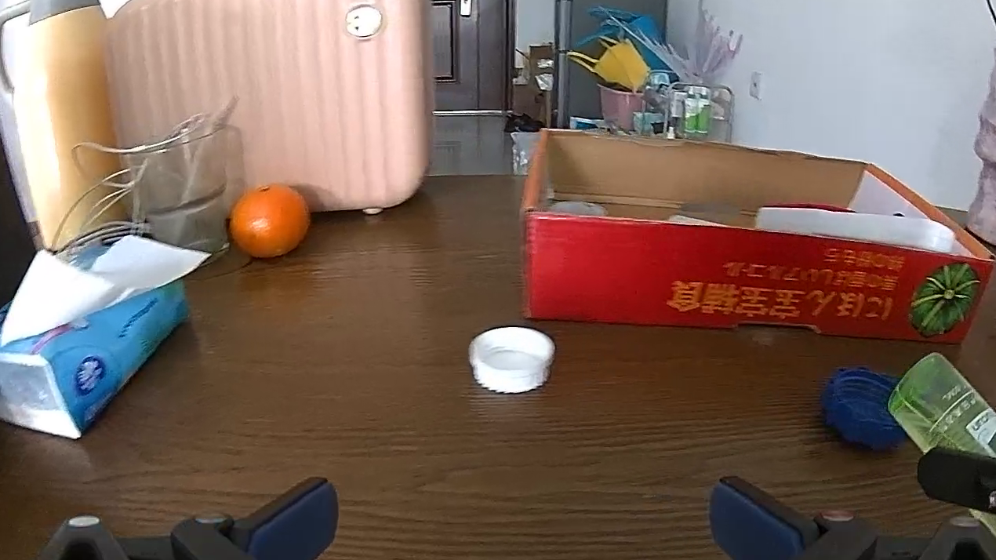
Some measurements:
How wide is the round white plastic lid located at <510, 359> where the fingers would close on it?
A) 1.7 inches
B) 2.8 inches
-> A)
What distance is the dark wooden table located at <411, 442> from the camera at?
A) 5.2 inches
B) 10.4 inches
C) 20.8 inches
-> B)
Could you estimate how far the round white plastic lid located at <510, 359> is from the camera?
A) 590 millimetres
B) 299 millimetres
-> B)
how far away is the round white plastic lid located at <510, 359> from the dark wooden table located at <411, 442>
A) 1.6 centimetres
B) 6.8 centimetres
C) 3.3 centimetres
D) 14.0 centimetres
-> B)
